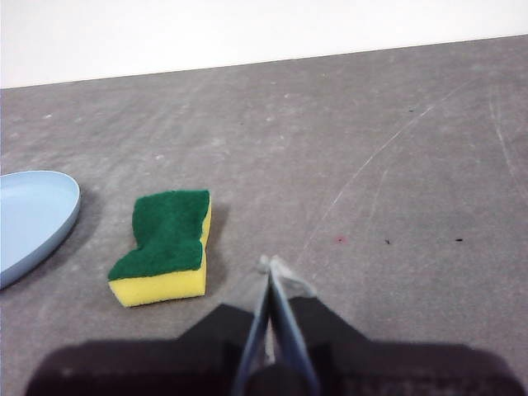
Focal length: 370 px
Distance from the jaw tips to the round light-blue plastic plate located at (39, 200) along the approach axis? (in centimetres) 26.3 centimetres.
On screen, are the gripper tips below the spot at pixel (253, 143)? Yes.
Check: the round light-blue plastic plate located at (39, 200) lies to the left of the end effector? Yes.
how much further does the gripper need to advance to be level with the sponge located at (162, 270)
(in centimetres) 10.3 centimetres.
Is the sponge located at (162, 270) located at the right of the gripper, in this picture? No.
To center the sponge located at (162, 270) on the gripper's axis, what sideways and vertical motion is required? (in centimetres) 7.3 centimetres left, 6.6 centimetres down.
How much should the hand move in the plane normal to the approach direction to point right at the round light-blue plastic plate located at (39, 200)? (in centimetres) 25.1 centimetres left, 7.8 centimetres down.
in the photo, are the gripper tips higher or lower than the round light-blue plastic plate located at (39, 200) Lower.
